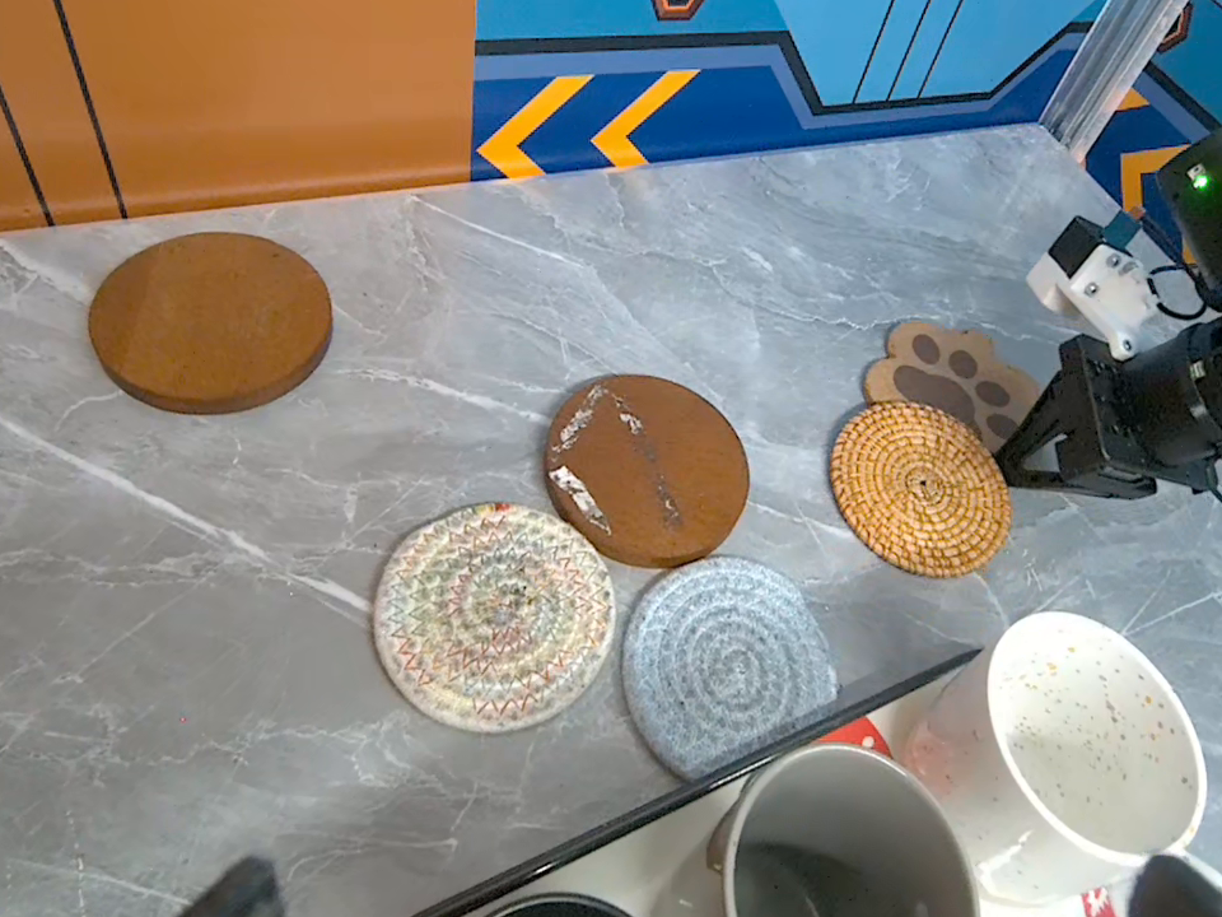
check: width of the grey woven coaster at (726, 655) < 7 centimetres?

nope

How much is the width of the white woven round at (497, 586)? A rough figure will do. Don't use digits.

eleven centimetres

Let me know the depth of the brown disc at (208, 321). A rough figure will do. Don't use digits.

forty-three centimetres

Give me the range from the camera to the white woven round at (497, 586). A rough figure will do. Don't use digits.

forty centimetres

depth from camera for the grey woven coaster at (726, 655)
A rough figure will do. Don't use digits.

forty-one centimetres

